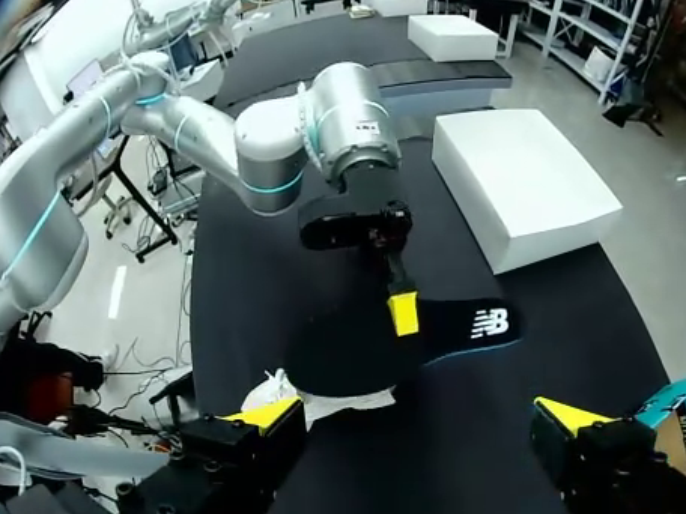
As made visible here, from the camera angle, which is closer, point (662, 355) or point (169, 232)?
point (662, 355)

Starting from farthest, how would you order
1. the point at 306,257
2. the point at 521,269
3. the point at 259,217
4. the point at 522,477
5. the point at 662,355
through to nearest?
the point at 662,355 > the point at 259,217 > the point at 306,257 > the point at 521,269 > the point at 522,477

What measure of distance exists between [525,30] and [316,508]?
515.9 centimetres

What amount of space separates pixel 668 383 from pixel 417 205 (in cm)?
73.7

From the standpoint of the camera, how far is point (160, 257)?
6.208 ft

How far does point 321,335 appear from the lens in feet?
0.916

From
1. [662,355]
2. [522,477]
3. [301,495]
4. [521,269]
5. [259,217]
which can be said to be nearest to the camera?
[522,477]

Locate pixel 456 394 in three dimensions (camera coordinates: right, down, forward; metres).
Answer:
(0.190, 0.240, 0.485)

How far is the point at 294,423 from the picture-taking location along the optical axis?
0.318 feet

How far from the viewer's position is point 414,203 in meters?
0.722

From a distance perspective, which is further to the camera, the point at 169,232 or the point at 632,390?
the point at 169,232

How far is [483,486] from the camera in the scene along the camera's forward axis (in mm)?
388

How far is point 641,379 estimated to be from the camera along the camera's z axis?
391 millimetres

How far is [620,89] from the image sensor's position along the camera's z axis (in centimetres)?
188.3

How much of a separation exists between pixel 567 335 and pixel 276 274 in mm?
627

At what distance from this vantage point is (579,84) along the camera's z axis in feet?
7.783

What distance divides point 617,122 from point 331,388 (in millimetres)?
3377

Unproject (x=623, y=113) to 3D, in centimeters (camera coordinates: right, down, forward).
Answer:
(254.9, -153.9, 191.5)

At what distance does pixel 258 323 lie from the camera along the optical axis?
634 millimetres

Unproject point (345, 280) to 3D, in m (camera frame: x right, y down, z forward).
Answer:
(0.004, 0.047, 0.648)

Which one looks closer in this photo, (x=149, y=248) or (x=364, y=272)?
(x=364, y=272)

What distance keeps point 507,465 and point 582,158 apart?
68.0 centimetres

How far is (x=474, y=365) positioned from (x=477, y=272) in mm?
196
